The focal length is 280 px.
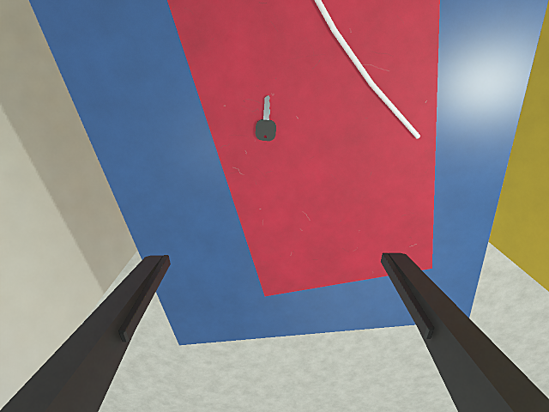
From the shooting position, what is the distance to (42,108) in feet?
2.034

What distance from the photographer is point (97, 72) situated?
33.2 centimetres

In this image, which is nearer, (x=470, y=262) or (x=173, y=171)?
(x=173, y=171)

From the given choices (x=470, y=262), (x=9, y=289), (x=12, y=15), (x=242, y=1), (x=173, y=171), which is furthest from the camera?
(x=12, y=15)

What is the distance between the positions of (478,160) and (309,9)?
0.959 feet

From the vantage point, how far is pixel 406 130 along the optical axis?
359mm

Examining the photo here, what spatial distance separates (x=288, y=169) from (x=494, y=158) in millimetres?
279

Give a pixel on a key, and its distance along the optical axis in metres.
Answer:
(266, 124), 0.354 metres

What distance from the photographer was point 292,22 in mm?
307

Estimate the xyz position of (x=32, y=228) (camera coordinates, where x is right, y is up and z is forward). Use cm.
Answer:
(-49.2, -4.6, 56.2)

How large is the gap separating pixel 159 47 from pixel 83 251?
583 mm

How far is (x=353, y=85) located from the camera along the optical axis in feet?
1.099

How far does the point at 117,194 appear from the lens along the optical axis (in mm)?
404

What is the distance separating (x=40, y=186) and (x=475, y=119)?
31.34 inches

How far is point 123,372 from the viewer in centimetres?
166.2

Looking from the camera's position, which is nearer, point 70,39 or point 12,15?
point 70,39

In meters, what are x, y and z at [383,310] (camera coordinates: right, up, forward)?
(0.197, -0.189, 0.503)

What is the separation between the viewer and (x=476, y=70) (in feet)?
1.075
